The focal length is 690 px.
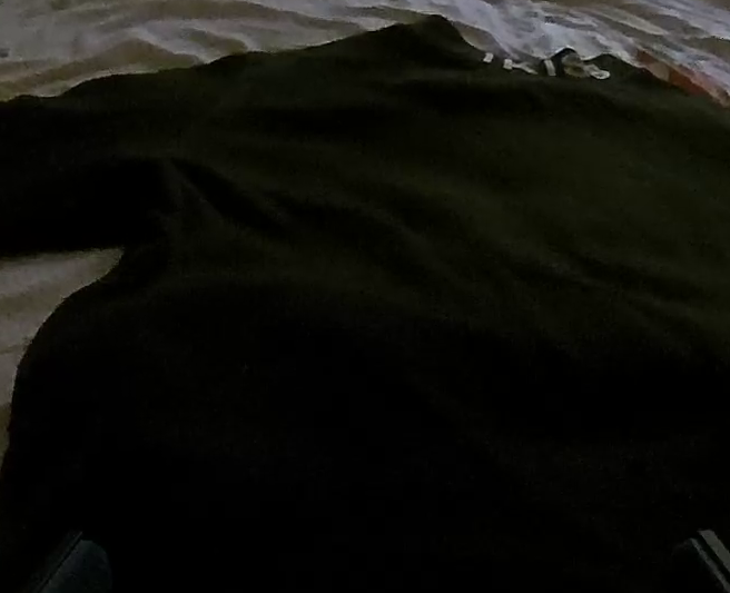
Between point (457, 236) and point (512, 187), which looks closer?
point (457, 236)

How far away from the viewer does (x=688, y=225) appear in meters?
0.30

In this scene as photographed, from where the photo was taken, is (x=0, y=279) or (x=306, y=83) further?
(x=306, y=83)

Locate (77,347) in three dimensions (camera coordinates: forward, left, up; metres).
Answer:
(0.188, 0.084, -0.014)

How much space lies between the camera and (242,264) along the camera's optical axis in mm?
244

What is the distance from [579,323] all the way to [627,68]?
0.28 metres

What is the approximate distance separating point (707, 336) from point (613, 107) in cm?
19.7

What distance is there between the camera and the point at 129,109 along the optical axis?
33.9cm

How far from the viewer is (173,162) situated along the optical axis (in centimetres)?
29.4

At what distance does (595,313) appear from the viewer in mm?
242

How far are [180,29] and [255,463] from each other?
0.35 meters

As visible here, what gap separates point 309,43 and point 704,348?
312 mm

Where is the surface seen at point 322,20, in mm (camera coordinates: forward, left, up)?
(451, 30, 192)

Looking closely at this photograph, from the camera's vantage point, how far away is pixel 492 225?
11.23 inches

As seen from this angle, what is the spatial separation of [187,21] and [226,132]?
17.1 cm

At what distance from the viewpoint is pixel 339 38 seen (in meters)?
0.43

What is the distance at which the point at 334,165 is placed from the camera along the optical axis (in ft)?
1.01

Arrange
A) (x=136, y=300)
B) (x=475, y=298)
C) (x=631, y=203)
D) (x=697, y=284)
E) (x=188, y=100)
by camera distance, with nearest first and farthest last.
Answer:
1. (x=136, y=300)
2. (x=475, y=298)
3. (x=697, y=284)
4. (x=631, y=203)
5. (x=188, y=100)

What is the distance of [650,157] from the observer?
0.35 metres

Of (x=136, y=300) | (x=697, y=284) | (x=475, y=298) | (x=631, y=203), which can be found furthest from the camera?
(x=631, y=203)

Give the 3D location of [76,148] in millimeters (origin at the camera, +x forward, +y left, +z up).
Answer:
(308, 139, 74)

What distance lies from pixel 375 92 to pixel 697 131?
196 mm
